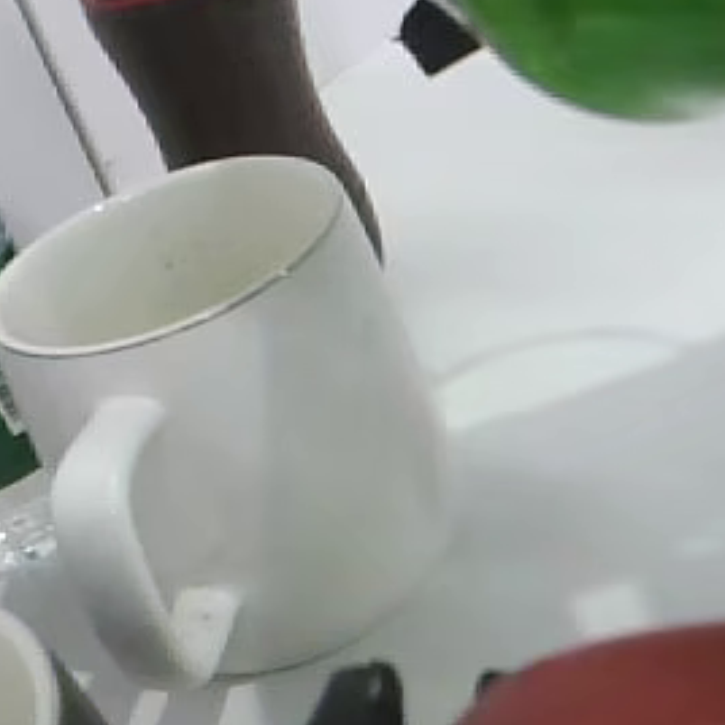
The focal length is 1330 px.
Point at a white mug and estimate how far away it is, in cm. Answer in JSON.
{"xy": [228, 415], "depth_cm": 25.7}
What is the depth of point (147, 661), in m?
0.248
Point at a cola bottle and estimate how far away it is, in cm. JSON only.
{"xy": [201, 9], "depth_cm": 35.9}
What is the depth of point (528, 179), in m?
0.454
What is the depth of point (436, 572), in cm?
29.8
